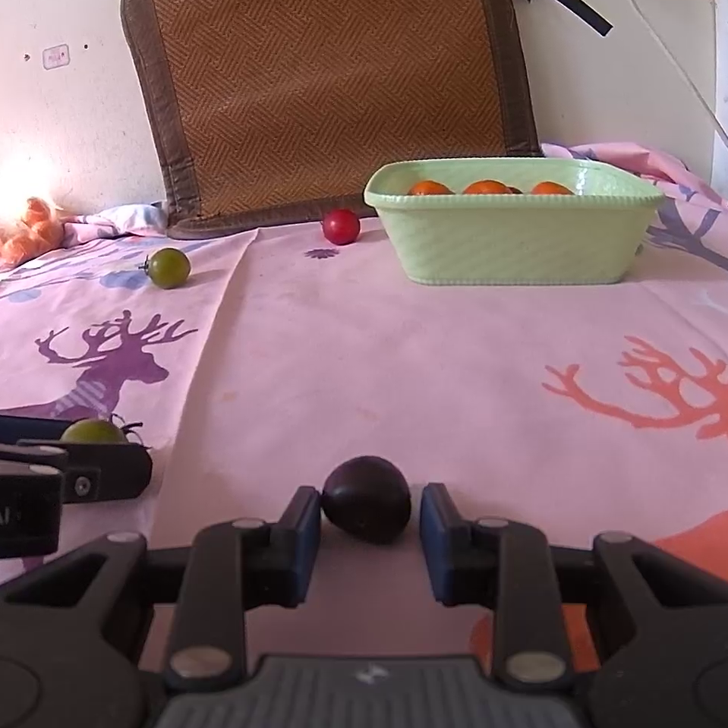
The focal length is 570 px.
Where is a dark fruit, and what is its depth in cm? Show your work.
Pixel: (365, 494)
Edge pixels: (329, 476), (409, 519)
Size in the image = sqrt((409 - 329)^2 + (519 - 476)^2) = 91 px
Actual size ≈ 2.3 cm
Distance = focal length * actual size / size in the image = 570 * 2.3 / 91 = 14.4 cm
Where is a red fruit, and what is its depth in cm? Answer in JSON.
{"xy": [340, 227], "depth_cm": 39.5}
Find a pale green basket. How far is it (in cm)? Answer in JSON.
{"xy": [580, 237], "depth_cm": 27.6}
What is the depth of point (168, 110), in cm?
50.9
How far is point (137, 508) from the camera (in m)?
0.168
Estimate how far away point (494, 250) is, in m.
0.288
